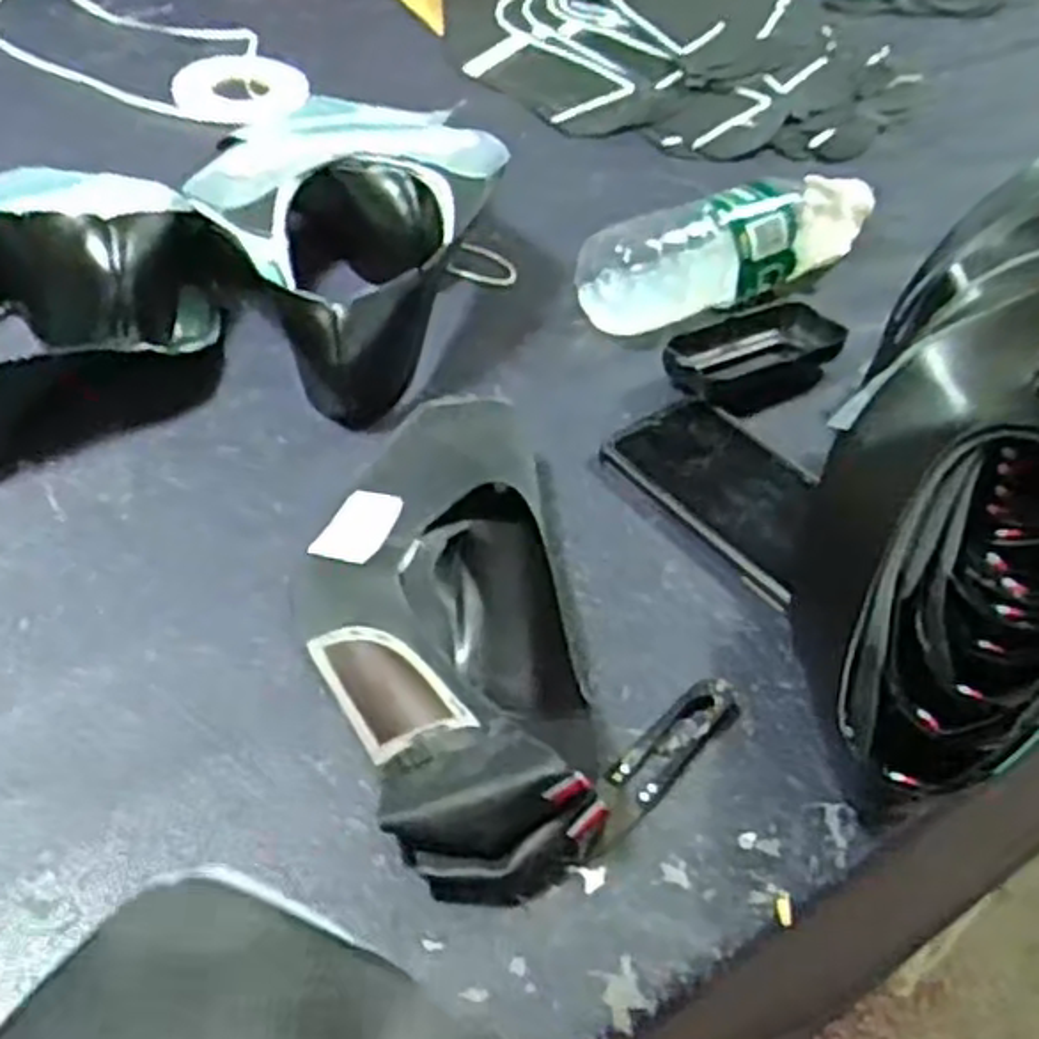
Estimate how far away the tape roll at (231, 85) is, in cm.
83.7
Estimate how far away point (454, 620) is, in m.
0.452
